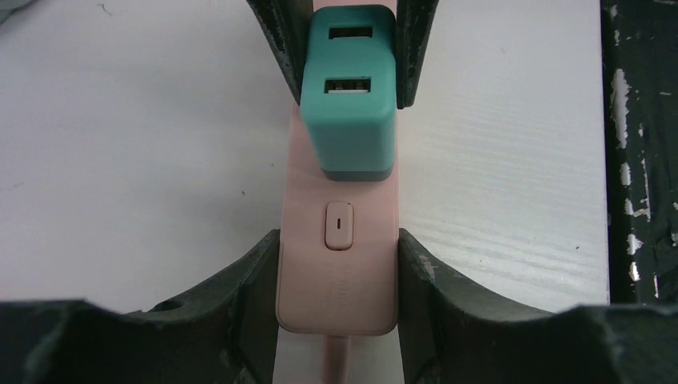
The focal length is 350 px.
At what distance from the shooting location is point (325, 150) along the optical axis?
0.106m

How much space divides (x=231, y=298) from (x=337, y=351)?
0.075 meters

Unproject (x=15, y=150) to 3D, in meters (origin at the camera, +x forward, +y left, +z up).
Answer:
(0.195, 0.187, 0.024)

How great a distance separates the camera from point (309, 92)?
9.2 cm

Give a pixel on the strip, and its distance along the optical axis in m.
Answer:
(339, 304), 0.118 m

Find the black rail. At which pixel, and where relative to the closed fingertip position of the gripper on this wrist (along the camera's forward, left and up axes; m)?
[640, 159], offset (0.015, -0.144, 0.035)

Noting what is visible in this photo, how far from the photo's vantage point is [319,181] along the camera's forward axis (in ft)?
0.436

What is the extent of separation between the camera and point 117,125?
195 mm

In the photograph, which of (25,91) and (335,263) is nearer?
(335,263)

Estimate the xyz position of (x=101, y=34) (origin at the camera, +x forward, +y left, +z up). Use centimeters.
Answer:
(22.1, 15.7, 10.3)

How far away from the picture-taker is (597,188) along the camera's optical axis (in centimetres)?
16.2

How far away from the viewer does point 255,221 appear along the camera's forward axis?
169mm

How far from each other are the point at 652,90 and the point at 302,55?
18.9 centimetres

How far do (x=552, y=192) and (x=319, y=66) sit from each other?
131 millimetres

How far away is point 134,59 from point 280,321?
19.0 centimetres

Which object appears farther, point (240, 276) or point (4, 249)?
point (4, 249)

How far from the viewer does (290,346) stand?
14.9 centimetres

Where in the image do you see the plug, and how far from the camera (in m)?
(348, 103), 0.090 m

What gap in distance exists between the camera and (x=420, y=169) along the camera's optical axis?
0.172 m

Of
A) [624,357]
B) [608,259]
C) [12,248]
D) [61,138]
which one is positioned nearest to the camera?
[624,357]
